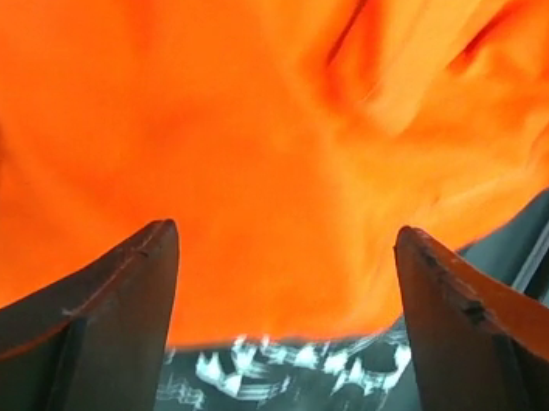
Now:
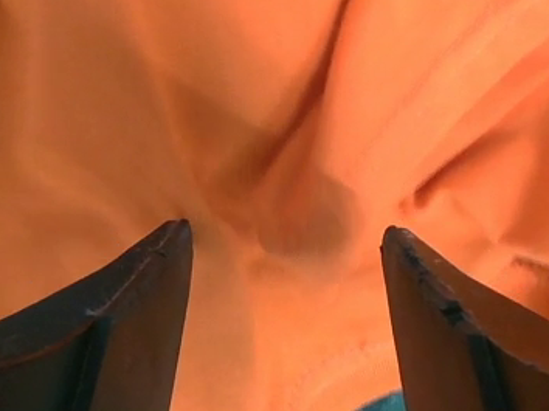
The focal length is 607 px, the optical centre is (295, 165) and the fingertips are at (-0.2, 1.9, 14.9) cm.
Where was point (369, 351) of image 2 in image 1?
[442, 206]
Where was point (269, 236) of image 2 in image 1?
[347, 105]
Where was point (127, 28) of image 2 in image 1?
out of view
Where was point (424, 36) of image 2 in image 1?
out of view
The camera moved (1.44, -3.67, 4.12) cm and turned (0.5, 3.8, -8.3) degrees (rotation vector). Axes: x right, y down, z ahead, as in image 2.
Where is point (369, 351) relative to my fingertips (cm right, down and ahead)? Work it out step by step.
In image 1: (442, 206)
Lens distortion: small
Corrected for the turn = (442, 206) rotated by (-0.5, -3.8, 8.3) degrees = (393, 228)
Parallax in y = 228 − 351 = -123 px
Pixels from centre = 228 − 165 = 63 px
Depth = (focal length × move down − pixels from centre × move ahead) / parallax = (607 × (-3.67) − 63 × 4.12) / (-123) = (-2227.69 − 259.56) / (-123) = -2487.25 / (-123) = 20.2 cm
Right of the camera = (x − centre x) × depth / focal length = (369 − 295) × 20.2 / 607 = 2.5 cm
Down from the camera = (y − centre y) × depth / focal length = (351 − 165) × 20.2 / 607 = 6.2 cm
Offset = (right, down, depth) − fingertips = (2.5, 6.2, 20.2) − (-0.2, 1.9, 14.9) = (2.7, 4.3, 5.3) cm
Between the fingers? no
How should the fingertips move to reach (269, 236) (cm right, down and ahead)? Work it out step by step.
In image 1: (347, 105)
Lens distortion: small
Corrected for the turn = (347, 105) rotated by (-0.5, -3.8, 8.3) degrees = (314, 116)
Parallax in y = 116 − 236 = -120 px
Pixels from centre = 116 − 165 = -49 px
Depth = (focal length × move down − pixels from centre × move ahead) / parallax = (607 × (-3.67) − (-49) × 4.12) / (-120) = (-2227.69 − (-201.88)) / (-120) = -2025.81 / (-120) = 16.9 cm
Right of the camera = (x − centre x) × depth / focal length = (269 − 295) × 16.9 / 607 = -0.7 cm
Down from the camera = (y − centre y) × depth / focal length = (236 − 165) × 16.9 / 607 = 2.0 cm
Offset = (right, down, depth) − fingertips = (-0.7, 2.0, 16.9) − (-0.2, 1.9, 14.9) = (-0.5, 0.1, 2.0) cm
Between the fingers? maybe
